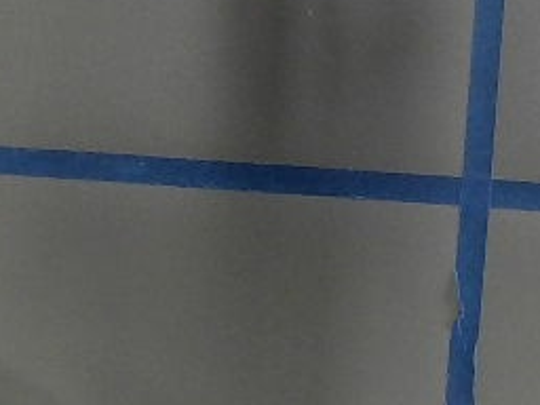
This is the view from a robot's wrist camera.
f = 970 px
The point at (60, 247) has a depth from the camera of 36.1 centimetres.
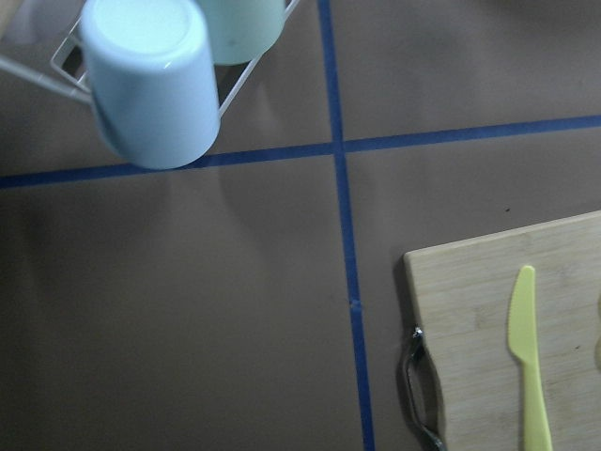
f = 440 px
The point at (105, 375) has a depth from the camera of 36.6 centimetres.
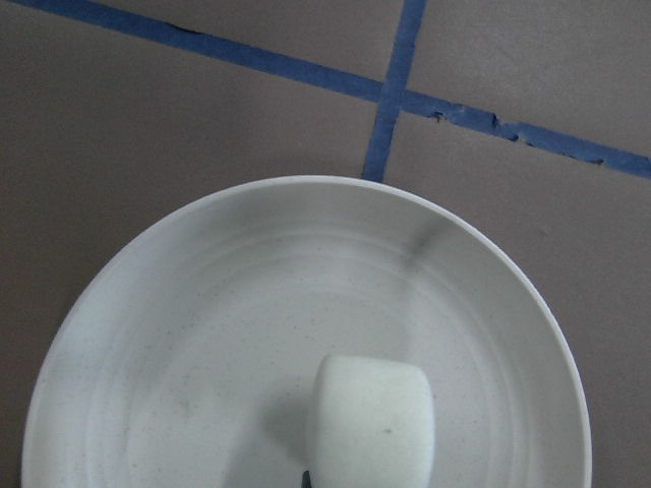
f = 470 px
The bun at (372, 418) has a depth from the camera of 13.1 centimetres.
